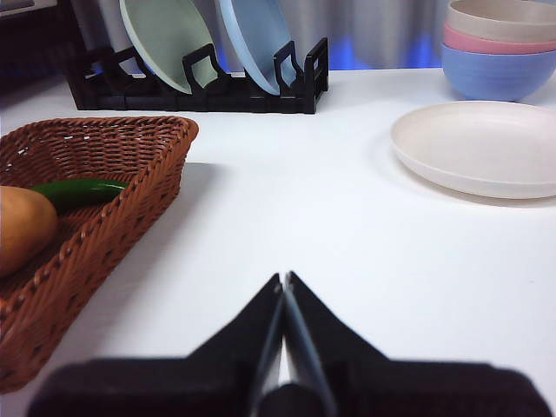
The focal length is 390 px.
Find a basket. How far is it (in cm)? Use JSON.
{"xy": [137, 151], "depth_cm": 39.8}
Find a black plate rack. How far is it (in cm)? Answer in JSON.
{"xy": [101, 86], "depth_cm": 63.4}
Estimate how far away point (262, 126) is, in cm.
53.3
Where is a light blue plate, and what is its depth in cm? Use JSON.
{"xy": [255, 23], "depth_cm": 57.8}
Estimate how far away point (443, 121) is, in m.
0.463
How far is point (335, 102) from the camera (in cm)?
59.1
